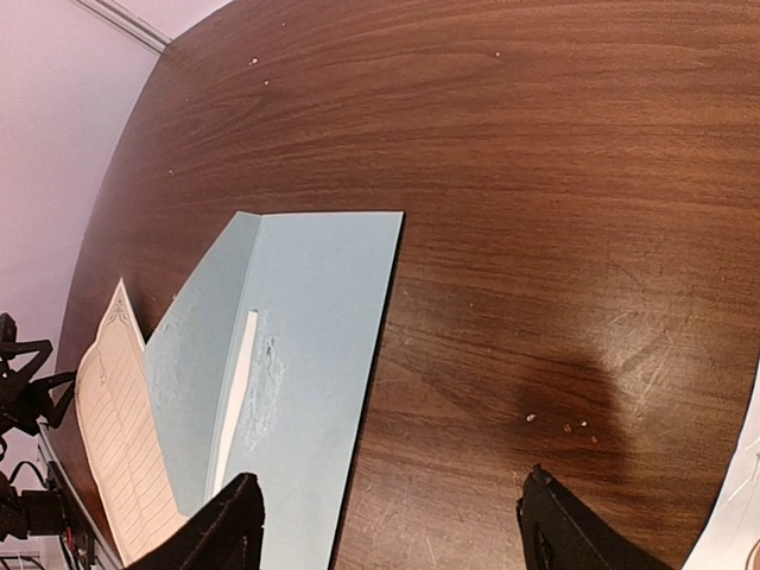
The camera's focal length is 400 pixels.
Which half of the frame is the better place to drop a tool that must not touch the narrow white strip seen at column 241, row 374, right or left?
right
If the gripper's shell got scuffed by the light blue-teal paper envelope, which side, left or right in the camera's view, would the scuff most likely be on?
left
